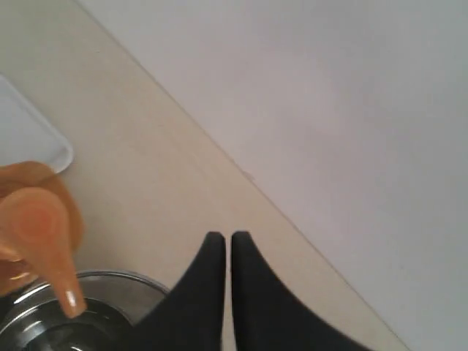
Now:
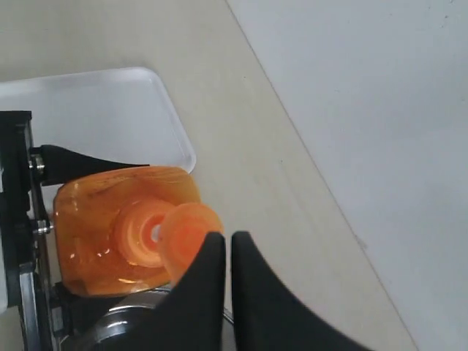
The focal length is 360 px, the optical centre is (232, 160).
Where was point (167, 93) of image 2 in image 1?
[18, 89]
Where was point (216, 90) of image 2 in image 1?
[74, 73]
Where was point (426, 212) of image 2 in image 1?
[285, 134]
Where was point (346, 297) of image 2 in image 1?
[247, 225]
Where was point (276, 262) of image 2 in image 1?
[178, 217]
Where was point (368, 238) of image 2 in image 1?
[253, 170]
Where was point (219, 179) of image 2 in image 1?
[103, 161]
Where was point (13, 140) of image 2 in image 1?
out of view
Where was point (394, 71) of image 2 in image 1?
[226, 18]
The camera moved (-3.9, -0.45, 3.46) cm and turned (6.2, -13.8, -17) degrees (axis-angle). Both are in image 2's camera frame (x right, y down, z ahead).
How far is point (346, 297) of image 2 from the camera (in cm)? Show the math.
Match in image 1: (247, 225)
Lens distortion: small
With the camera's turn undone = (247, 225) rotated by (-6.2, 13.8, 17) degrees = (309, 284)
Disparity in x = 309 - 346 = -37 px
Pixels from centre = 309 - 232 = 77 px
Depth = (focal length * move right - pixels from centre * move ahead) / disparity = (360 * (-3.9) - 77 * 3.46) / (-37) = (-1404 - 266.42) / (-37) = -1670.42 / (-37) = 45.1 cm
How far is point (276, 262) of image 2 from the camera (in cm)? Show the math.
Match in image 1: (178, 217)
Lens distortion: small
With the camera's turn undone = (178, 217) rotated by (-6.2, 13.8, 17) degrees = (244, 251)
Disparity in x = 244 - 276 = -32 px
Pixels from centre = 244 - 232 = 12 px
Depth = (focal length * move right - pixels from centre * move ahead) / disparity = (360 * (-3.9) - 12 * 3.46) / (-32) = (-1404 - 41.52) / (-32) = -1445.52 / (-32) = 45.2 cm
